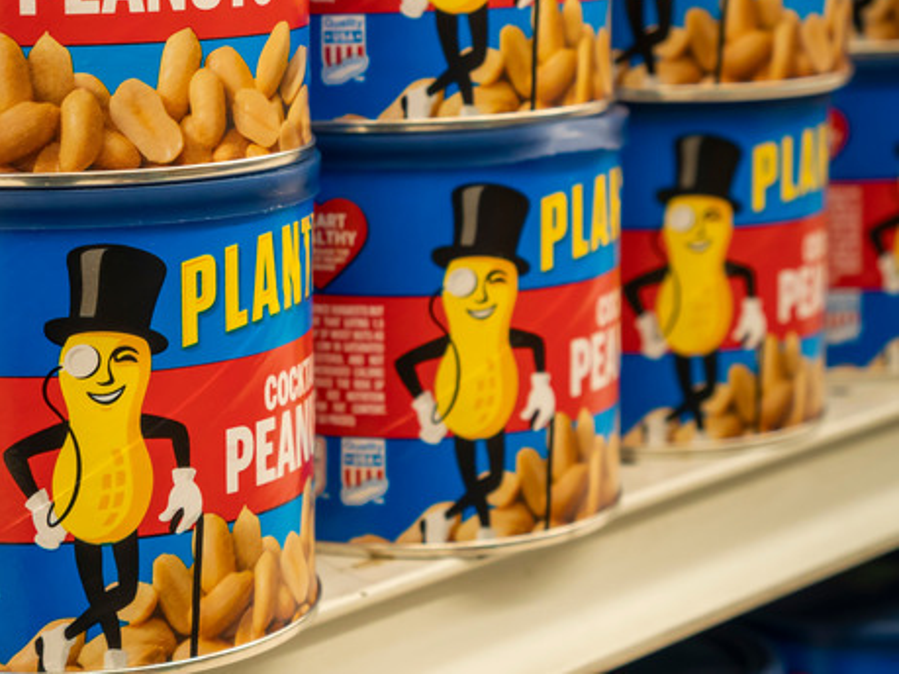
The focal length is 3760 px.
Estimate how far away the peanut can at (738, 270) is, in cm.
93.3
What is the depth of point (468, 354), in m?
0.85
